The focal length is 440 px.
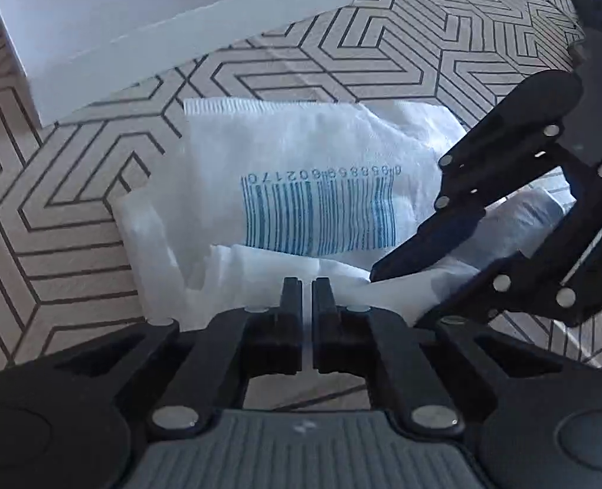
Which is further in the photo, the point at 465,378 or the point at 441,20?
the point at 441,20

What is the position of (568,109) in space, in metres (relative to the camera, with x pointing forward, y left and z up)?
(0.173, -0.127, 0.060)

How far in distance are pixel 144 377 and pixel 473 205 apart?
163 mm

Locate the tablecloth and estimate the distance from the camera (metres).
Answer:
(4,206), 0.194 metres

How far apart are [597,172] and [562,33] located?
381 mm

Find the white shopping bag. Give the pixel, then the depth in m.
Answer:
(299, 153), 0.202 m

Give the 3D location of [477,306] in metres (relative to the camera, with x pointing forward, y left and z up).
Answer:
(0.163, -0.069, -0.026)

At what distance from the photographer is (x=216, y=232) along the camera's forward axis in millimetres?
184

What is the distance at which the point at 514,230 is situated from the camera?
18.2 centimetres

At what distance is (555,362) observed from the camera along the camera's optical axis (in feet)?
0.246

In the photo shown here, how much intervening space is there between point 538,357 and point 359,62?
26.6cm

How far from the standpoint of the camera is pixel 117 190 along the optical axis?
21.3 centimetres

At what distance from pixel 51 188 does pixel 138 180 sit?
4.9 cm

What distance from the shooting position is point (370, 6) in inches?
13.12

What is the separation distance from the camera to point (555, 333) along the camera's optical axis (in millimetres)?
233

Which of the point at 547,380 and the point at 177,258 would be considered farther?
the point at 177,258

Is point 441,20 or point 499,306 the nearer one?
point 499,306

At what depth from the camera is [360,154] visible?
0.698 ft

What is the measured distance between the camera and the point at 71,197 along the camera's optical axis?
206 mm
